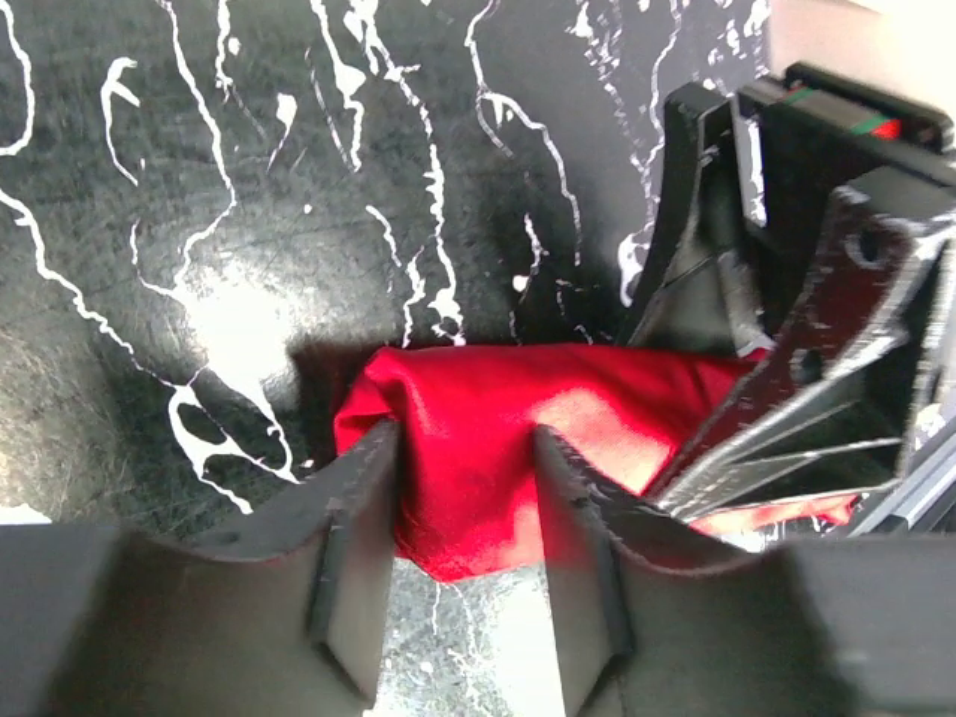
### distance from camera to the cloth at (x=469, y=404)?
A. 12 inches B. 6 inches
B.

